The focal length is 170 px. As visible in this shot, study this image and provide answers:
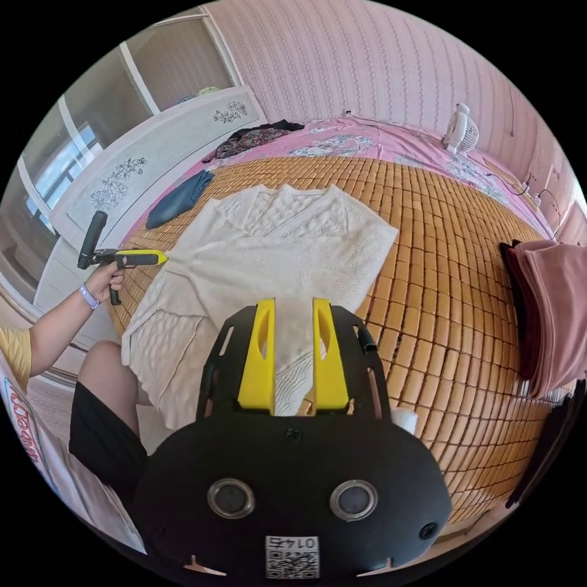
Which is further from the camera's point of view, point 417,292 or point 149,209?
point 149,209

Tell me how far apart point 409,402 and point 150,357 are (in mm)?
433

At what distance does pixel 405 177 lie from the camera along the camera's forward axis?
1.153ft

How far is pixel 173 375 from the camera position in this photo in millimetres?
227

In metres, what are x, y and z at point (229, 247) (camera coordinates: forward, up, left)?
(0.331, 0.106, 0.131)

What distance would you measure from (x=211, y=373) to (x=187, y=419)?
0.228 meters

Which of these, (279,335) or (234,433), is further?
(279,335)

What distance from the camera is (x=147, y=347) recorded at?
0.268 metres

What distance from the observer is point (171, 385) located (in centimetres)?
22.0

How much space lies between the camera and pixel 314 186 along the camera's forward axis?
39.2 centimetres

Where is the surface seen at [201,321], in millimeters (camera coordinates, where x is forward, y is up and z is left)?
(262, -37, 153)

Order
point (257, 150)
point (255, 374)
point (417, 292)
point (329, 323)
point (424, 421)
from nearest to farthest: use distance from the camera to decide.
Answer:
1. point (255, 374)
2. point (329, 323)
3. point (424, 421)
4. point (417, 292)
5. point (257, 150)

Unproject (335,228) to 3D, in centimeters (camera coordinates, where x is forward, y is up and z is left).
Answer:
(29.9, 13.1, -7.9)

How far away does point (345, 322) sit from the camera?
0.093m

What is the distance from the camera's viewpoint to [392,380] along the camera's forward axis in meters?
0.176

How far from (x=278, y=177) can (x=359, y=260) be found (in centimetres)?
41.3

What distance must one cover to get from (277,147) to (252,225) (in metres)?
0.655

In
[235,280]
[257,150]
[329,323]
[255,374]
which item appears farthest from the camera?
[257,150]

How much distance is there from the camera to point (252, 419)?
4.8cm

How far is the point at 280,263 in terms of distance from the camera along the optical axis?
284 mm

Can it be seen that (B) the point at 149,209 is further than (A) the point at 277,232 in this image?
Yes

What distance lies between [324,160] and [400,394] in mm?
667

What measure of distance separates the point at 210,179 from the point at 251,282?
682 mm
